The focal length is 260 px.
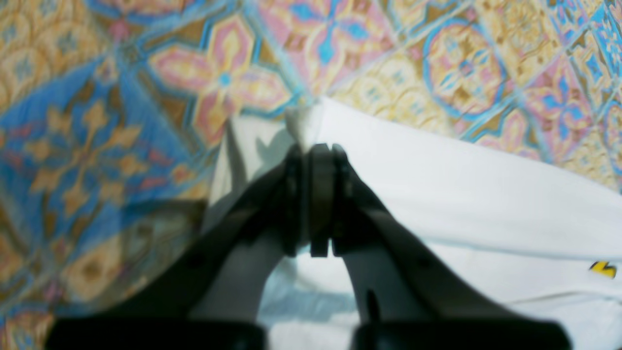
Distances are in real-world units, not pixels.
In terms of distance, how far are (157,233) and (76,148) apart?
0.06 m

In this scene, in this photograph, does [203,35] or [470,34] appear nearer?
[203,35]

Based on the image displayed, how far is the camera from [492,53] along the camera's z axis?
23.3 cm

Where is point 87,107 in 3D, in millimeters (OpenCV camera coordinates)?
(-129, -40, 147)

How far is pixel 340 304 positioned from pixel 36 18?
0.25m

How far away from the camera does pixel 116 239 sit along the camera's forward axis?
0.15 metres

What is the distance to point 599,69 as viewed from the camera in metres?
0.28

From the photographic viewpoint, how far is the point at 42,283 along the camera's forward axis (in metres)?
0.14

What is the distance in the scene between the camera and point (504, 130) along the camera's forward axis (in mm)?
233

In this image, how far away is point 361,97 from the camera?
0.19m

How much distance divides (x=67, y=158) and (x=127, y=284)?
77 mm

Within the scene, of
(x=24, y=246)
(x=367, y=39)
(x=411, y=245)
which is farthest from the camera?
(x=367, y=39)

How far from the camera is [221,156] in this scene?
16.5 centimetres

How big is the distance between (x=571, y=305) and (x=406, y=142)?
0.22 m

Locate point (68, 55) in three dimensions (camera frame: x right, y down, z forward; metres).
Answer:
(-0.139, -0.069, 0.146)

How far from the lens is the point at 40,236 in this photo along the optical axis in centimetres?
13.9

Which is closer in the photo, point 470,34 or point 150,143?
point 150,143

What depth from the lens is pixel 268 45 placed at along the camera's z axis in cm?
17.6

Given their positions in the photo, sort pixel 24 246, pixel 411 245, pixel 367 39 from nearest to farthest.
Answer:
pixel 411 245, pixel 24 246, pixel 367 39

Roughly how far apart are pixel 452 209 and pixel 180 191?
0.19 metres

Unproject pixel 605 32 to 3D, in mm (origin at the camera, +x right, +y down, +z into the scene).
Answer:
(320, -161, 284)

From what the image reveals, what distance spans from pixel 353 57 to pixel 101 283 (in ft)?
0.70

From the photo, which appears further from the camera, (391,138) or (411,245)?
(391,138)
